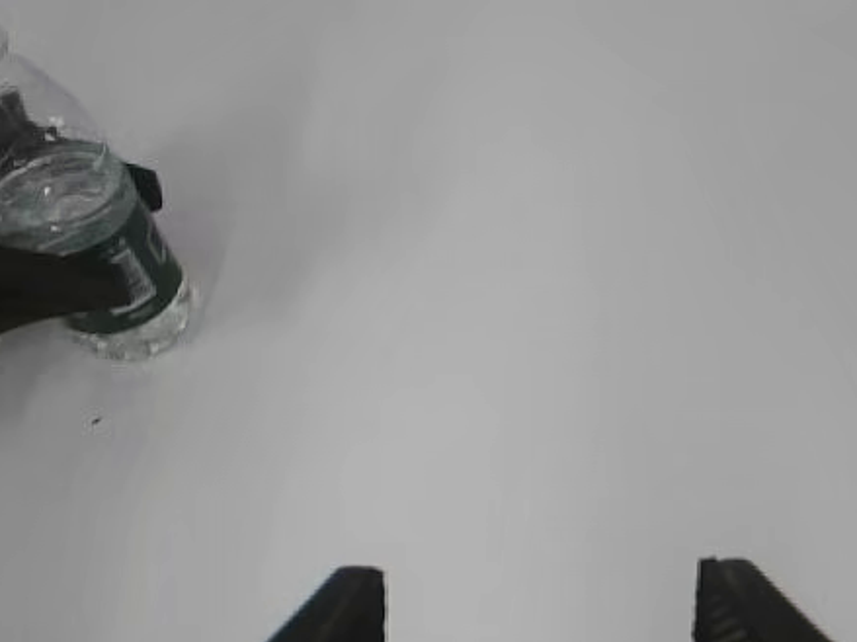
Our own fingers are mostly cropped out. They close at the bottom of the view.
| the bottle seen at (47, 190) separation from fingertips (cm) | 36.6 |
